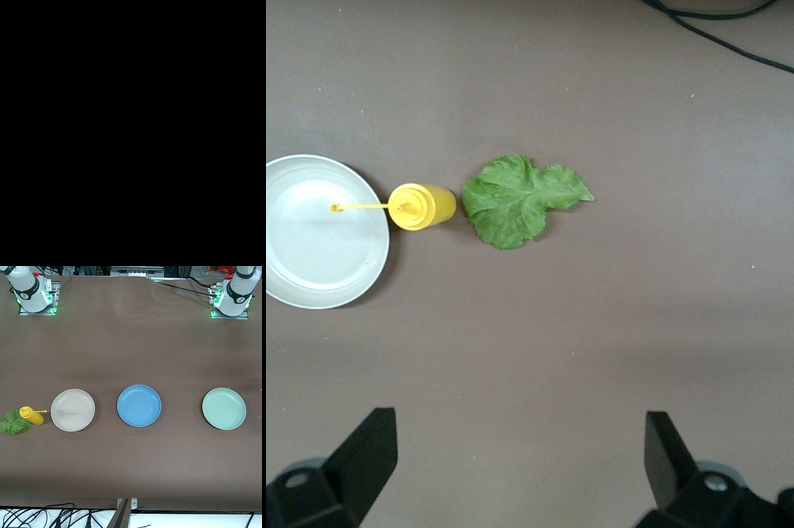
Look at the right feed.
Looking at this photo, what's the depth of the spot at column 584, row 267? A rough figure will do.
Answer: 59 cm
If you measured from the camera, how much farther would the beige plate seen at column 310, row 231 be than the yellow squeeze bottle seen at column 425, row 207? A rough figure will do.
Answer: 15 cm
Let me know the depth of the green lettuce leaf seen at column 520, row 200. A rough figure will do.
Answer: 56 cm
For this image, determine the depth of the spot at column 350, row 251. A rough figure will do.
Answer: 58 cm
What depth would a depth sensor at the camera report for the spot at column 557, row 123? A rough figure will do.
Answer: 56 cm
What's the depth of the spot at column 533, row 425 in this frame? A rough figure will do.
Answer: 62 cm
